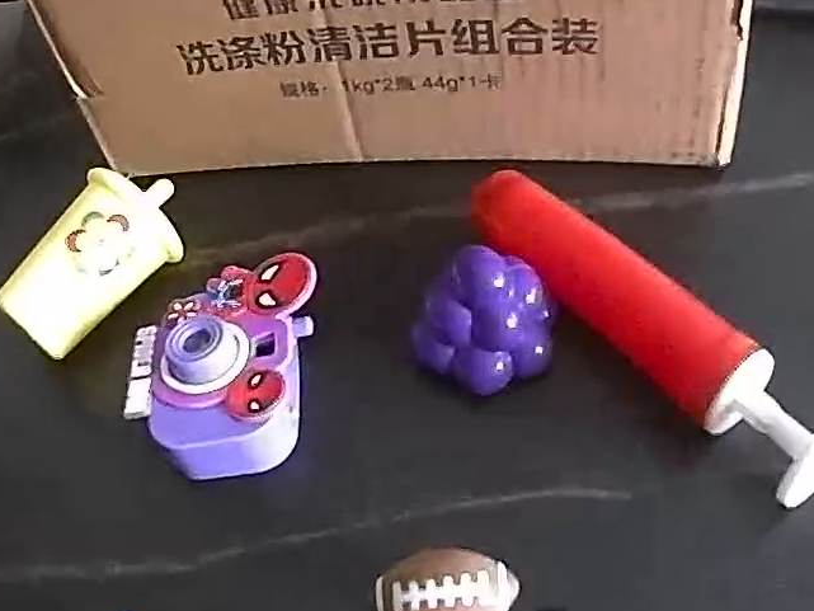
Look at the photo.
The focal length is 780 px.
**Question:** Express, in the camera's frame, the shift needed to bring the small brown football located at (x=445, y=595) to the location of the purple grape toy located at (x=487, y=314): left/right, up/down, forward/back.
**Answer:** Right: 15 millimeters, up: 63 millimeters, forward: 33 millimeters.

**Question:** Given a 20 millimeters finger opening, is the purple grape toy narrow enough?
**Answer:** No.

